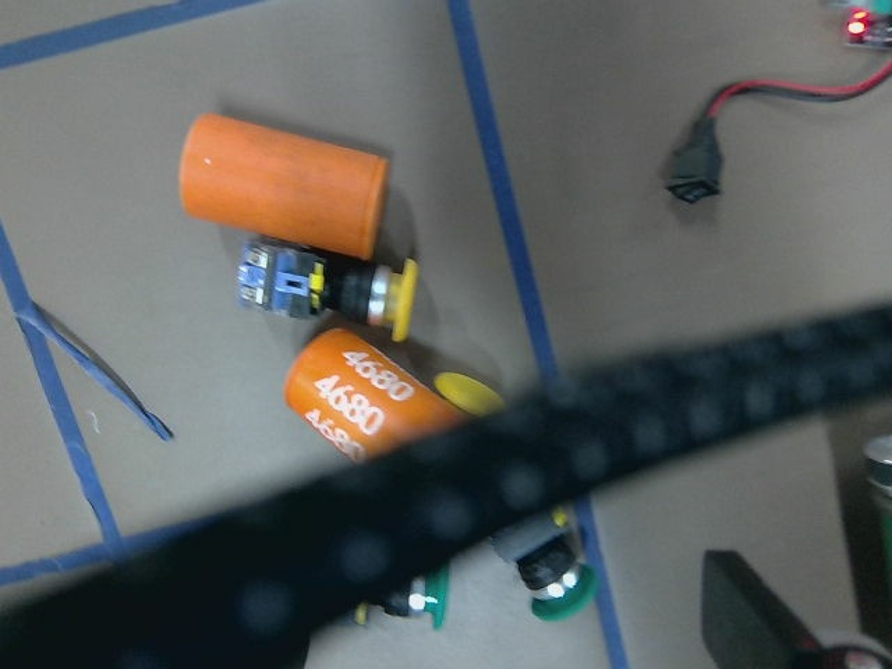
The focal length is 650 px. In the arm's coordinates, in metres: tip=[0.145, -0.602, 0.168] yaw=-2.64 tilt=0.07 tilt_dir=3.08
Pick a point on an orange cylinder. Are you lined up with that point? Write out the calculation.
Orange cylinder: at (252, 177)
Going straight down, the gripper lands at: (482, 497)
Gap right in the image ≈ -0.085 m
Gap up in the image ≈ 0.109 m
Image right, in the arm's axes = (cos(yaw), sin(yaw)) = (cos(-2.64), sin(-2.64)) = (-0.877, -0.481)
Image up, in the arm's axes = (-sin(yaw), cos(yaw)) = (0.481, -0.877)
Move = gap right × image right + gap up × image up = -0.085 × (-0.877, -0.481) + 0.109 × (0.481, -0.877) = (0.127, -0.055) m
New position = tip + move = (0.145, -0.602) + (0.127, -0.055) = (0.272, -0.657) m
Distance to move = √(0.127² + (-0.055)²) = 0.138 m
Lined up (within 0.02 m)? 0.138 ≥ 0.02, so no
